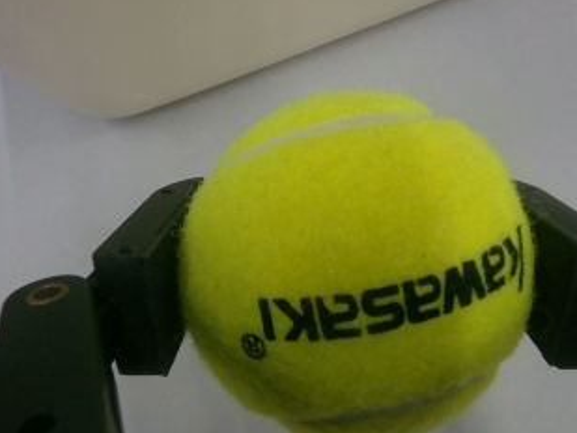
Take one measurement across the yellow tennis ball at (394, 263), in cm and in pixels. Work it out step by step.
Real size: about 6.6 cm
Endpoints: (182, 263), (533, 263)
Size in pixels = 533 - 182 = 351 px
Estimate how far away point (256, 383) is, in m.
0.071
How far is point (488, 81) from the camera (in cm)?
16.5
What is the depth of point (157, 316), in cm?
7.6
